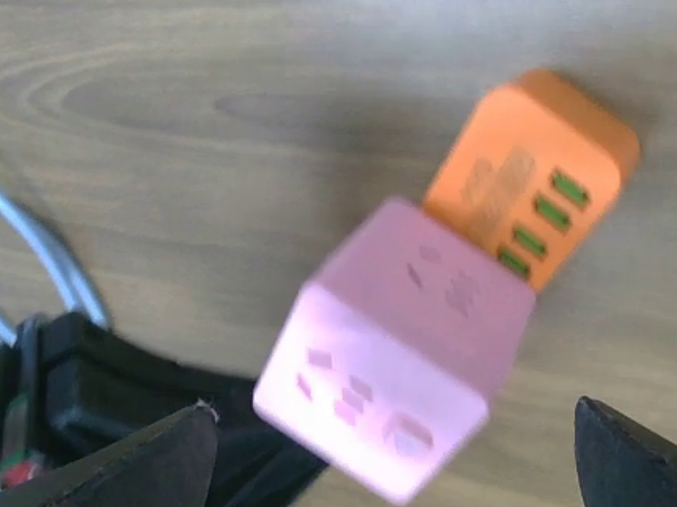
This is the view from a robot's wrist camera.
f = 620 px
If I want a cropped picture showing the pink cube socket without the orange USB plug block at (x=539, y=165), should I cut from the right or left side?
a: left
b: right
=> b
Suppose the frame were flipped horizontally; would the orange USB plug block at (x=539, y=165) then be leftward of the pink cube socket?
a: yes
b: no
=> a
